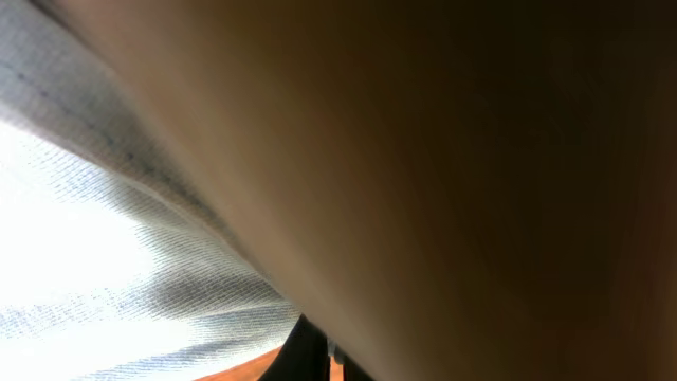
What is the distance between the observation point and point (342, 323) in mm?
76

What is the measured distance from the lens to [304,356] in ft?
0.200

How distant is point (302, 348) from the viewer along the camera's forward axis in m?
0.063
